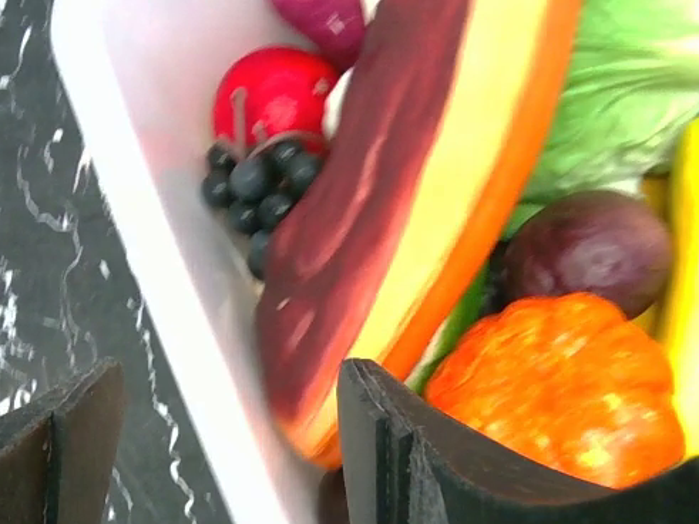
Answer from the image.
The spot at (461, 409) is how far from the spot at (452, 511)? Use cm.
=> about 14.7 centimeters
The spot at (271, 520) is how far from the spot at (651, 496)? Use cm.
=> about 17.6 centimeters
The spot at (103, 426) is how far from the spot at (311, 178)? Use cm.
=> about 16.0 centimeters
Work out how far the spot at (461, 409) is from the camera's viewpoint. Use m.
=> about 0.210 meters
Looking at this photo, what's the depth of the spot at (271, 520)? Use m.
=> about 0.197 meters
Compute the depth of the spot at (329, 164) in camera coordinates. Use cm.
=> about 24.9 centimeters
